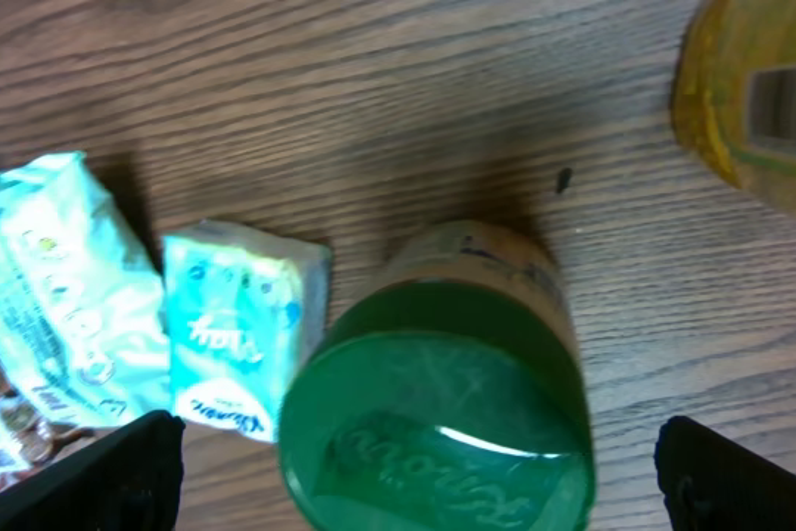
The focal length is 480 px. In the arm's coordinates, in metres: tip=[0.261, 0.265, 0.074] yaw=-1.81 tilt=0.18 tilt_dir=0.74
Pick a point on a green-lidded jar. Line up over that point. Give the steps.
Green-lidded jar: at (437, 435)
Where the gripper would land: (429, 439)
Error right in the image ≈ 0.002 m
Error up in the image ≈ 0.004 m
Image right, in the arm's axes = (cos(yaw), sin(yaw)) = (cos(-1.81), sin(-1.81)) = (-0.237, -0.972)
Image up, in the arm's axes = (-sin(yaw), cos(yaw)) = (0.972, -0.237)
Move = error right × image right + error up × image up = 0.002 × (-0.237, -0.972) + 0.004 × (0.972, -0.237) = (0.003, -0.003) m
New position = tip + move = (0.261, 0.265) + (0.003, -0.003) = (0.264, 0.262) m
Distance to move = √(0.003² + (-0.003)²) = 0.004 m
Lined up already (within 0.02 m)? 0.004 < 0.02, so yes
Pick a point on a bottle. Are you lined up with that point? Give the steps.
Bottle: at (790, 96)
Where the gripper would land: (429, 439)
Error right in the image ≈ 0.061 m
Error up in the image ≈ 0.064 m
Image right, in the arm's axes = (cos(yaw), sin(yaw)) = (cos(-1.81), sin(-1.81)) = (-0.237, -0.972)
Image up, in the arm's axes = (-sin(yaw), cos(yaw)) = (0.972, -0.237)
Move = error right × image right + error up × image up = 0.061 × (-0.237, -0.972) + 0.064 × (0.972, -0.237) = (0.048, -0.074) m
New position = tip + move = (0.261, 0.265) + (0.048, -0.074) = (0.309, 0.191) m
Distance to move = √(0.048² + (-0.074)²) = 0.088 m
Lined up (within 0.02 m)? 0.088 ≥ 0.02, so no
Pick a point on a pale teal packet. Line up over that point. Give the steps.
Pale teal packet: at (246, 275)
Where the gripper would land: (429, 439)
Error right in the image ≈ -0.070 m
Error up in the image ≈ 0.010 m
Image right, in the arm's axes = (cos(yaw), sin(yaw)) = (cos(-1.81), sin(-1.81)) = (-0.237, -0.972)
Image up, in the arm's axes = (-sin(yaw), cos(yaw)) = (0.972, -0.237)
Move = error right × image right + error up × image up = -0.070 × (-0.237, -0.972) + 0.010 × (0.972, -0.237) = (0.026, 0.066) m
New position = tip + move = (0.261, 0.265) + (0.026, 0.066) = (0.287, 0.331) m
Distance to move = √(0.026² + 0.066²) = 0.071 m
Lined up already (within 0.02 m)? 0.071 ≥ 0.02, so no
